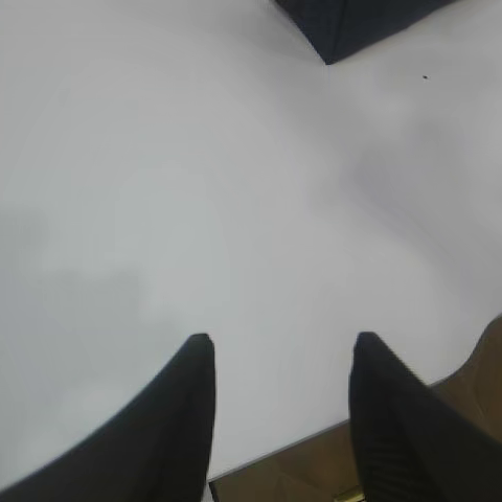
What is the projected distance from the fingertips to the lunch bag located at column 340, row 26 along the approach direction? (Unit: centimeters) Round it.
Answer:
39
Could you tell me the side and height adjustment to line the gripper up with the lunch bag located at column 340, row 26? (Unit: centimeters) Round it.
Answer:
right by 5, up by 8
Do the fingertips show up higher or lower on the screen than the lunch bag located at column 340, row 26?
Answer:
lower
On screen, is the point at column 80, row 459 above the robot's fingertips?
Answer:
no
